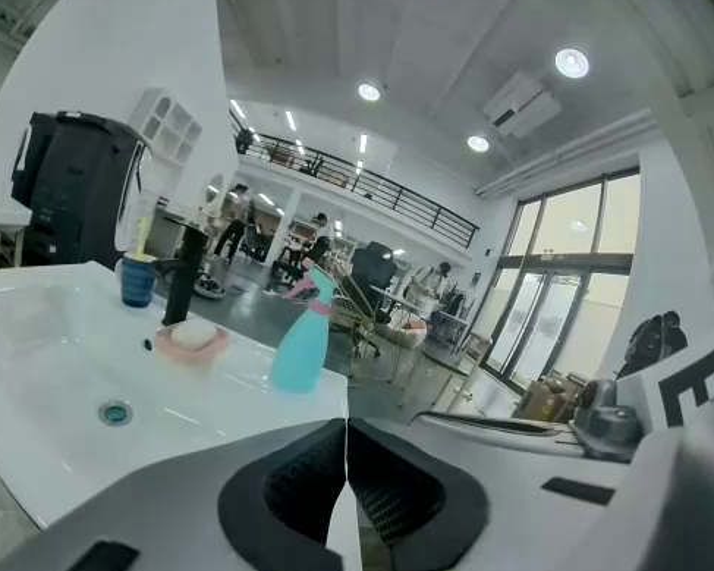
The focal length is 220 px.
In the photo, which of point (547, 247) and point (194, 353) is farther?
point (547, 247)

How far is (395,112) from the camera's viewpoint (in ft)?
15.87

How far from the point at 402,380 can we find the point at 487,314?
13.146 feet

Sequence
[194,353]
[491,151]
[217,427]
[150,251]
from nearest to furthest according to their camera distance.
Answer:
1. [217,427]
2. [194,353]
3. [150,251]
4. [491,151]

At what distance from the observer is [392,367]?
6.875ft

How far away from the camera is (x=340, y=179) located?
568.0 centimetres

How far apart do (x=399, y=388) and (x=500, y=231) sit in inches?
215.85

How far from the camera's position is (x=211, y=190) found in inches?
134.59

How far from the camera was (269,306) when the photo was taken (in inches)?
95.69

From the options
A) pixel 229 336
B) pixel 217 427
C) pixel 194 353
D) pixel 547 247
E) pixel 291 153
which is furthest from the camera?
pixel 291 153

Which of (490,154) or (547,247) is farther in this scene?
(490,154)

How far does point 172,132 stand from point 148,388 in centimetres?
335.7

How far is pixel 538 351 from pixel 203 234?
15.330ft

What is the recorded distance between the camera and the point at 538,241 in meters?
4.21

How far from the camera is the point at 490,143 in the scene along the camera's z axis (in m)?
4.62

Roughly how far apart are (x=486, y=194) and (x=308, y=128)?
514.5 cm

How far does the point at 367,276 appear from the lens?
241.0 centimetres

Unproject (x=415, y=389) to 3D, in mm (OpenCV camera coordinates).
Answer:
(525, 904, 1784)

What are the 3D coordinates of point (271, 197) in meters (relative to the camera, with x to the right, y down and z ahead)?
(-2.236, -2.396, 5.554)

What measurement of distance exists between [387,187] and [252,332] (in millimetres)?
5349

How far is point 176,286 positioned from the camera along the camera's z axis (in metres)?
0.31

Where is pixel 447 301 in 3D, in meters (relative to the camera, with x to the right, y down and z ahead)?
(2.180, 0.360, 5.123)

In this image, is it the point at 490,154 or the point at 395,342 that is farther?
the point at 490,154
